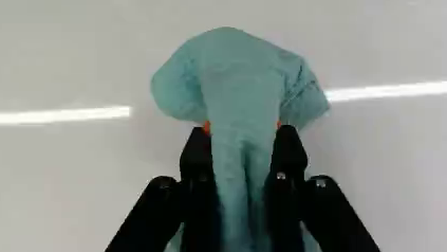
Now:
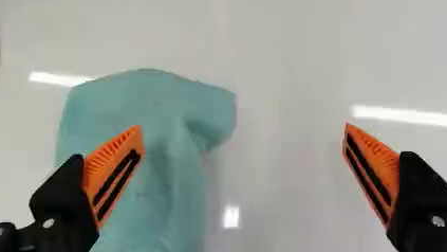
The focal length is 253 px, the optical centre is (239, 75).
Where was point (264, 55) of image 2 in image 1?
[129, 122]
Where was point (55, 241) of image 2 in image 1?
on the gripper
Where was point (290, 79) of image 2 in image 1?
[159, 153]
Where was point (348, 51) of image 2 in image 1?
hidden
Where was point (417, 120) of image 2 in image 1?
hidden
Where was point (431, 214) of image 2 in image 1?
on the gripper
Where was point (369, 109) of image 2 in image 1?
hidden
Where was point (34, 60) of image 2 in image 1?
out of view
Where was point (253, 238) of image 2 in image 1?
out of view
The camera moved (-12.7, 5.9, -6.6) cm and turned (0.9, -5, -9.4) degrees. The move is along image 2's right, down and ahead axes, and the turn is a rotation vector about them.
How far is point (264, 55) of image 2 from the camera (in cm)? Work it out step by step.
Same point in image 1: (129, 122)
Lens distortion: small
With the camera's turn undone = (129, 122) rotated by (-0.9, 5, 9.4) degrees = (148, 108)
Parallax in x = 148 − 264 = -116 px
Pixels from centre = 148 − 239 = -91 px
Depth = (focal length × move right − pixels from centre × move ahead) ÷ parallax = (253 × (-12.7) − (-91) × (-6.6)) ÷ (-116) = (-3213.1 − 600.6) ÷ (-116) = -3813.7 ÷ (-116) = 32.9 cm
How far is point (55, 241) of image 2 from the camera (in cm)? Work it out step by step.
Same point in image 1: it moves with the camera, so can't triangulate
Depth ≈ 9.7 cm
